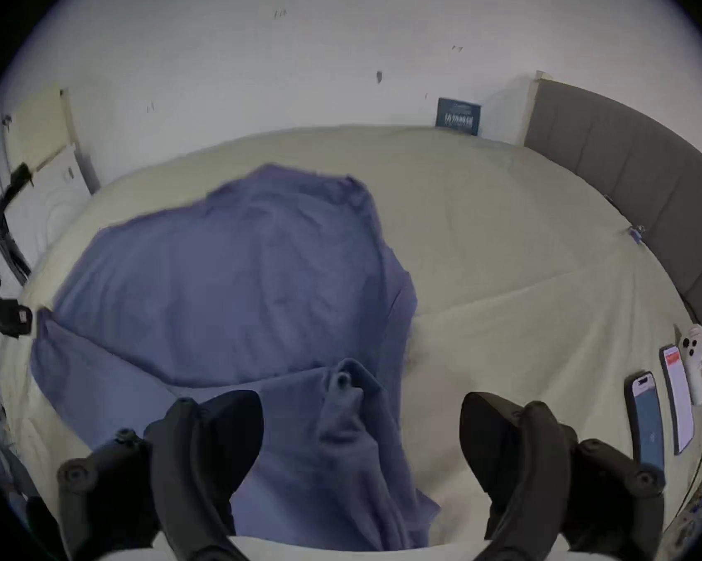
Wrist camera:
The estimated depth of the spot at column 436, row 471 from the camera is 4.3 inches.
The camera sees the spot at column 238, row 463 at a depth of 3.0 inches.
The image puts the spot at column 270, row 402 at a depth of 6.8 inches.
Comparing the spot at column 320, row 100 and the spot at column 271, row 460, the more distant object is the spot at column 320, row 100.
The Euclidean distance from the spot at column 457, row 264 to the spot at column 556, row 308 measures 4.7 inches.
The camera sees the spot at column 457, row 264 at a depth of 8.8 inches.
